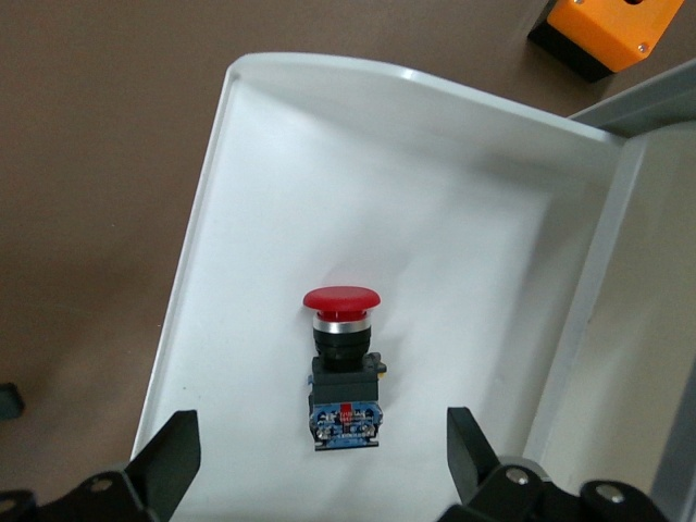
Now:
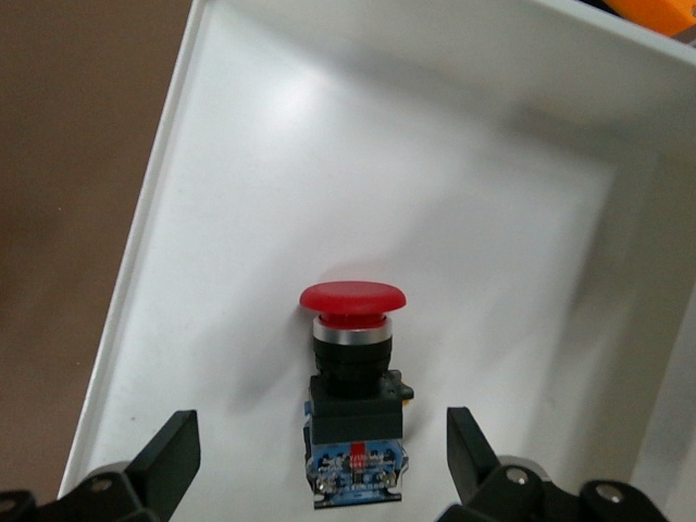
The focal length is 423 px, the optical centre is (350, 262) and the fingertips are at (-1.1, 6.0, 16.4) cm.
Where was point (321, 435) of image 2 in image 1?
[320, 398]
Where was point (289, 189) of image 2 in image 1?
[296, 218]
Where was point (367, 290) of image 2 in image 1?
[351, 293]
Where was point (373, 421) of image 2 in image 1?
[357, 388]
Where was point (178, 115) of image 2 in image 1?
[214, 166]
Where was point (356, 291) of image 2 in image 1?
[343, 294]
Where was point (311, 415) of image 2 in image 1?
[312, 384]
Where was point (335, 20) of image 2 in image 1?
[328, 92]
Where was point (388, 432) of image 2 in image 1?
[368, 396]
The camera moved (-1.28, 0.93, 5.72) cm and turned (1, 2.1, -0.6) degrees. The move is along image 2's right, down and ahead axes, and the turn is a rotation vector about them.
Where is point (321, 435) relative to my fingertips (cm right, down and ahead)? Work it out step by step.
Same point in image 1: (320, 398)
Lens distortion: small
With the camera's turn undone = (320, 398) rotated by (-1, -2.1, 0.6) degrees = (303, 406)
Shift in y = 406 - 435 = -29 px
Pixels from centre = 406 - 262 = 144 px
Depth = (focal length * move down - pixels from centre * move ahead) / shift = (423 * 0.93 - 144 * 5.72) / (-29) = (393.39 - 823.68) / (-29) = -430.29 / (-29) = 14.8 cm
Right of the camera = (x - centre x) * depth / focal length = (321 - 350) * 14.8 / 423 = -1.0 cm
Down from the camera = (y - centre y) * depth / focal length = (435 - 262) * 14.8 / 423 = 6.1 cm
Offset = (right, down, depth) - fingertips = (-1.0, 6.1, 14.8) - (-1.1, 6.0, 16.4) = (0.1, 0.1, -1.6) cm
Between the fingers? yes
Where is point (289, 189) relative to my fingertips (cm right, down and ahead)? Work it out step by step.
Same point in image 1: (296, 218)
Lens distortion: small
With the camera's turn undone = (296, 218) rotated by (-1, -2.1, 0.6) degrees = (281, 225)
Shift in y = 225 - 189 = 36 px
Pixels from centre = 225 - 262 = -37 px
Depth = (focal length * move down - pixels from centre * move ahead) / shift = (423 * 0.93 - (-37) * 5.72) / 36 = (393.39 - (-211.64)) / 36 = 605.03 / 36 = 16.8 cm
Right of the camera = (x - centre x) * depth / focal length = (289 - 350) * 16.8 / 423 = -2.4 cm
Down from the camera = (y - centre y) * depth / focal length = (189 - 262) * 16.8 / 423 = -2.9 cm
Offset = (right, down, depth) - fingertips = (-2.4, -2.9, 16.8) - (-1.1, 6.0, 16.4) = (-1.3, -8.9, 0.4) cm
Between the fingers? no
